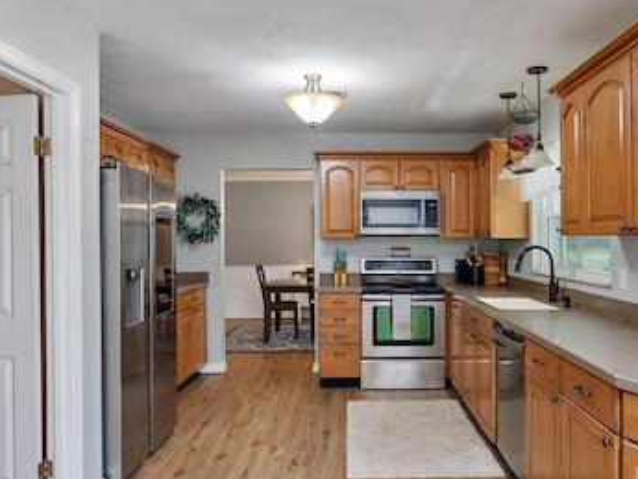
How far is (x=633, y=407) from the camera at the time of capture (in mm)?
1540

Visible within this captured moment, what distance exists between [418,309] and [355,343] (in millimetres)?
640

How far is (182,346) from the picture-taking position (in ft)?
15.3

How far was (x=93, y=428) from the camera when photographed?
2.79m

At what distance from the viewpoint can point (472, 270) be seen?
481 cm

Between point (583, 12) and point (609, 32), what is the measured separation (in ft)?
1.10

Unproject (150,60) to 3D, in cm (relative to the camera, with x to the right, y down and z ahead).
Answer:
(-100, -108, 325)

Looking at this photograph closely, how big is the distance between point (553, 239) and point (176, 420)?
3126mm

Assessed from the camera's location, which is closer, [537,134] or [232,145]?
[537,134]

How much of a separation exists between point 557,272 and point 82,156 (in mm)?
3206

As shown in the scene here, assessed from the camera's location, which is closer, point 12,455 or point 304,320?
point 12,455

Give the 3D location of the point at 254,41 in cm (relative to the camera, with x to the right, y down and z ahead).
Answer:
(-34, -108, 287)

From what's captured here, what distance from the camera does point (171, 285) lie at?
3574 mm

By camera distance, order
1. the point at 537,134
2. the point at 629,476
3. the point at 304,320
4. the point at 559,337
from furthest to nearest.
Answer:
the point at 304,320
the point at 537,134
the point at 559,337
the point at 629,476

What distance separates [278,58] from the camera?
10.2 feet

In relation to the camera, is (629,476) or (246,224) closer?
(629,476)

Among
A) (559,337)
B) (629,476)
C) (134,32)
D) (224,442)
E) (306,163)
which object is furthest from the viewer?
(306,163)

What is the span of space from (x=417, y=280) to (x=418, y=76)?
2324 millimetres

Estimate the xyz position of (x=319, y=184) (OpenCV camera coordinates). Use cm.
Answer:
(2, -55, 515)

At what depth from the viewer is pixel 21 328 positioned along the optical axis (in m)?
2.49

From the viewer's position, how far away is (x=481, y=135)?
17.2 ft

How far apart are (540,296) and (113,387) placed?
2.94 meters

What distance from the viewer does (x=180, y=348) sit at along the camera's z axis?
4628 millimetres
